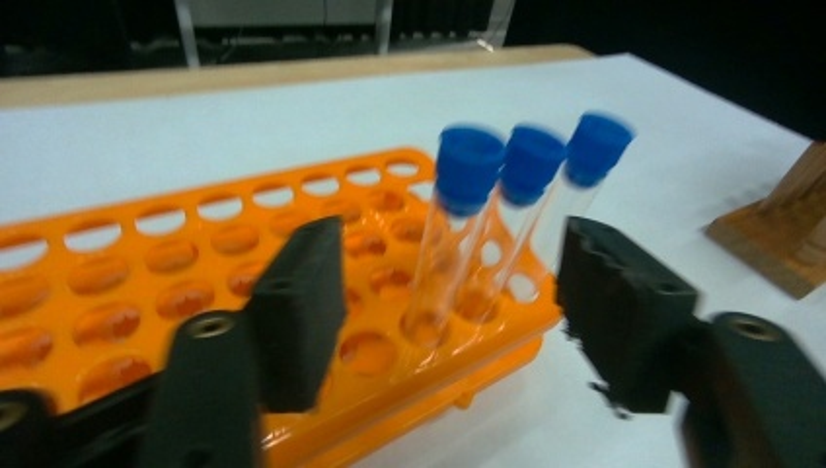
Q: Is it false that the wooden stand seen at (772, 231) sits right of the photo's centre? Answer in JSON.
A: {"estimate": "no"}
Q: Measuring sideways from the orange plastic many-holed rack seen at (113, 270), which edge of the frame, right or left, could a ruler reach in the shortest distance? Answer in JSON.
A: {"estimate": "left"}
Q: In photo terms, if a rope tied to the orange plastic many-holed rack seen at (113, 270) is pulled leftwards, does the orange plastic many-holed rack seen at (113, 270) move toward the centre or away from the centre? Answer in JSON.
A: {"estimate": "away from the centre"}
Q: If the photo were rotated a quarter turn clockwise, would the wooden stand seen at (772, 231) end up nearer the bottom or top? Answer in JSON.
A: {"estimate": "bottom"}
